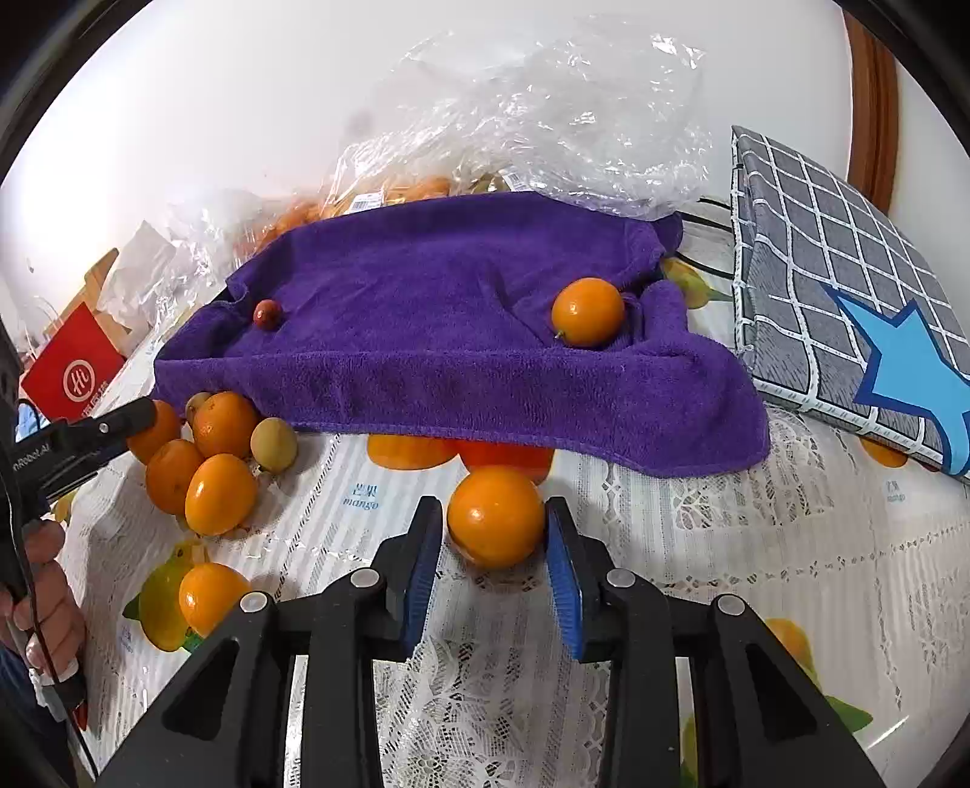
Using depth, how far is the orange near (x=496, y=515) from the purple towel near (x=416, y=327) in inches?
~5.5in.
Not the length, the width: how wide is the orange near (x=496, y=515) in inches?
~1.1in.
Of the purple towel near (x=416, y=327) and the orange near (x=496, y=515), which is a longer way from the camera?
The purple towel.
